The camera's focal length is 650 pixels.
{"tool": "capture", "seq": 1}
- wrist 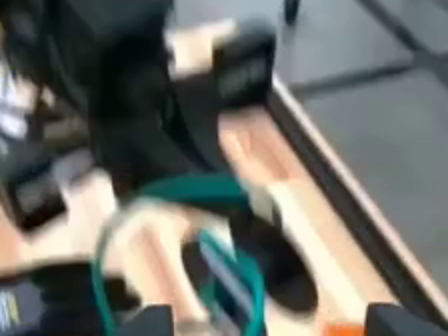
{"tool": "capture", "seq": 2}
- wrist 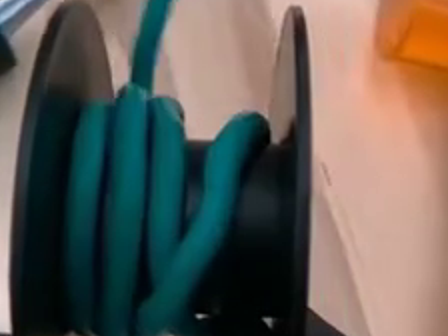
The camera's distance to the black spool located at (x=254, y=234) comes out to 9.9 centimetres.
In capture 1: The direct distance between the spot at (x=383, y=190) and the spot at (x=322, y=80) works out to 53.3 centimetres.
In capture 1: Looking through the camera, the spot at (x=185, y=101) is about 35.9 centimetres away.
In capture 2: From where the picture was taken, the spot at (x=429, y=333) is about 23.8 centimetres away.
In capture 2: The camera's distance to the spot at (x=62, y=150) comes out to 10.3 centimetres.
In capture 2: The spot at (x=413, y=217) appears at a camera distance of 25.1 centimetres.
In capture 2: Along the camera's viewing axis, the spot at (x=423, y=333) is 23.8 centimetres out.
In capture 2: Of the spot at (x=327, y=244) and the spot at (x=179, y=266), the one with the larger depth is the spot at (x=327, y=244).
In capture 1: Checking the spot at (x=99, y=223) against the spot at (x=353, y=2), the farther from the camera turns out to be the spot at (x=353, y=2).
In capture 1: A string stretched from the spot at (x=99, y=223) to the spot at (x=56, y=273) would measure 8.8 centimetres.
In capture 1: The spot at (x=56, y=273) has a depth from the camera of 60.1 centimetres.
